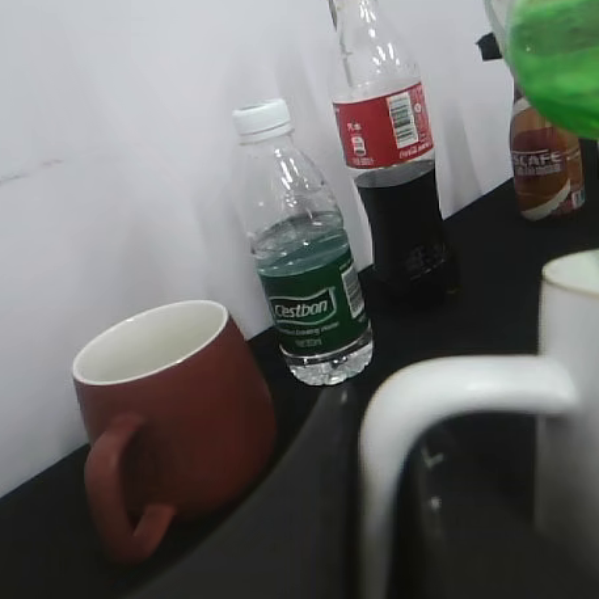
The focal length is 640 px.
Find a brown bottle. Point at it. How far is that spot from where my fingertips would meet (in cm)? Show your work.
Where the fingertips would meet: at (372, 453), depth ~ 12.0 cm
Brown bottle: at (545, 150), depth ~ 48.5 cm
Ahead = object depth - fingertip depth = 48.5 - 12.0 = 36.5 cm
Right of the fingertips ~ 13.8 cm
Down from the fingertips ~ -12.0 cm
Straight-line distance = sqrt(ahead**2 + right**2 + down**2) = sqrt(36.5**2 + 13.8**2 + (-12.0)**2) = 40.8 cm
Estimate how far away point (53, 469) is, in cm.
35.5
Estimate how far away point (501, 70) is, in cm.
61.6
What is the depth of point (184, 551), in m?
0.270
